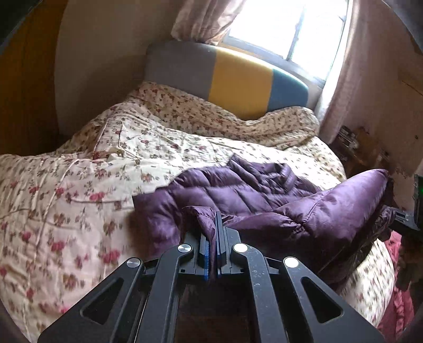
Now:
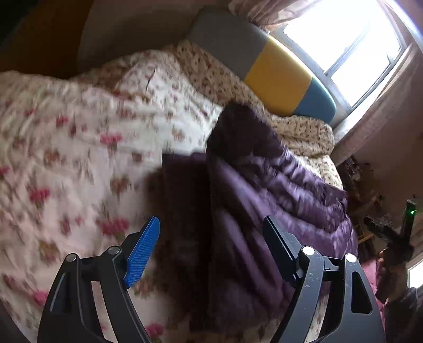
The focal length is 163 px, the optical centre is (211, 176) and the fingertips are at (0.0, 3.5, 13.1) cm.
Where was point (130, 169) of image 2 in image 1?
[114, 214]
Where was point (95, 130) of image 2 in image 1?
[84, 193]
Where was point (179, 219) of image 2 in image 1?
[156, 242]
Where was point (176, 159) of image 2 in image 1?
[144, 197]
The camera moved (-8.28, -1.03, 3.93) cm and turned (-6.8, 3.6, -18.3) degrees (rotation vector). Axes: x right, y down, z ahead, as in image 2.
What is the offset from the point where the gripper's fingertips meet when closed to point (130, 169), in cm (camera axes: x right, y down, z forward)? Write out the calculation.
Same point in image 1: (114, 214)
Lens distortion: too large to triangulate
Depth ~ 18.3 cm
Right of the camera ~ -10.0 cm
Down from the camera ~ -0.8 cm
Offset = (right, down, depth) - fingertips = (-10.0, -0.8, 18.3) - (0.0, 3.5, 13.1) = (-10.0, -4.3, 5.2) cm
Between the fingers? no
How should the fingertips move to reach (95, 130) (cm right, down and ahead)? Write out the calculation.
Same point in image 1: (84, 193)
Lens distortion: too large to triangulate
Depth ~ 17.0 cm
Right of the camera ~ -15.6 cm
Down from the camera ~ -6.1 cm
Offset = (right, down, depth) - fingertips = (-15.6, -6.1, 17.0) - (0.0, 3.5, 13.1) = (-15.6, -9.6, 3.9) cm
Between the fingers? no
